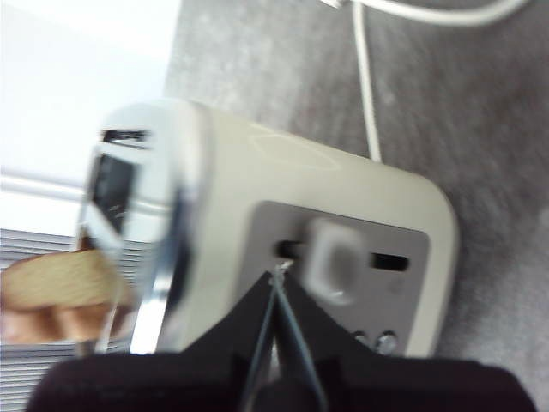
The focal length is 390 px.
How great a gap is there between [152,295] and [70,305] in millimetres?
82

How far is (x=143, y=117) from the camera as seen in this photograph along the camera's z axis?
19.2 cm

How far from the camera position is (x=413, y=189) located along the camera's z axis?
8.39 inches

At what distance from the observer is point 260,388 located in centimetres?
9.4

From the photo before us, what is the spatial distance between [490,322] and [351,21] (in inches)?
11.16

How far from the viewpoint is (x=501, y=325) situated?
21.1 centimetres

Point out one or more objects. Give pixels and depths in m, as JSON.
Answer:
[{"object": "button", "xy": [330, 260], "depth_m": 0.149}]

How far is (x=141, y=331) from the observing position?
0.142 m

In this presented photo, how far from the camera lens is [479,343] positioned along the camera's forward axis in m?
0.219

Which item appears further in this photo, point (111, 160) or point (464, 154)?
point (111, 160)

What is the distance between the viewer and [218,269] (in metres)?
0.143

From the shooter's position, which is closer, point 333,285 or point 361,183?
point 333,285

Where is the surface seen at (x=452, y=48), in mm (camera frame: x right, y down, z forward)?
(117, -107, 266)

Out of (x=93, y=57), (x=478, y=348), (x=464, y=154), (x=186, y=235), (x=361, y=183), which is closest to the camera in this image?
(x=186, y=235)

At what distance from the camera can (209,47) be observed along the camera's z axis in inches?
26.95

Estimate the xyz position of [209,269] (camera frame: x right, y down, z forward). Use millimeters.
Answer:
(-26, 24, 141)

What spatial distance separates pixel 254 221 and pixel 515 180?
0.519 ft

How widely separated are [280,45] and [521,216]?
351mm
